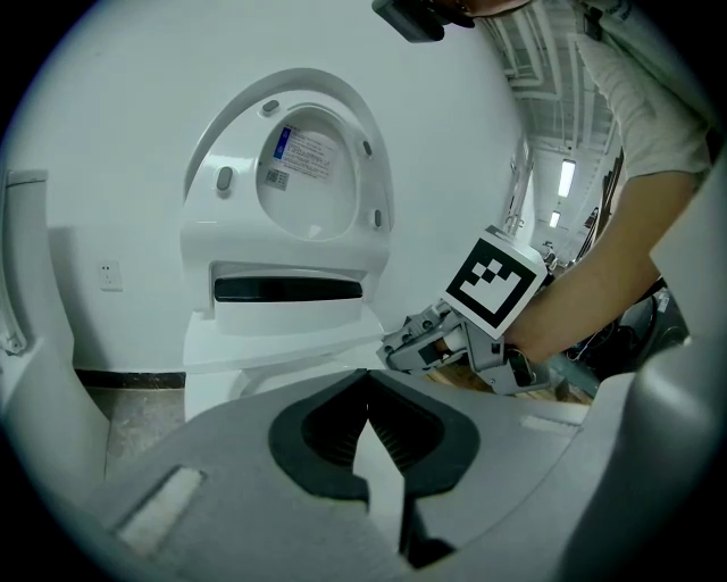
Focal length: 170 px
Q1. If I drew a straight line from point 412,294 to point 372,185, how long would it be, in mm?
A1. 748mm

Q2. Give me the range from the camera to point 504,215. Give it in mm.
A2. 1483mm

Q3. Which of point 479,215 and point 284,364 is at the front, depth-wise?
A3. Point 284,364

Q4. What is the distance between point 504,215 and point 481,322, measured point to point, in mm?
A4. 2151mm

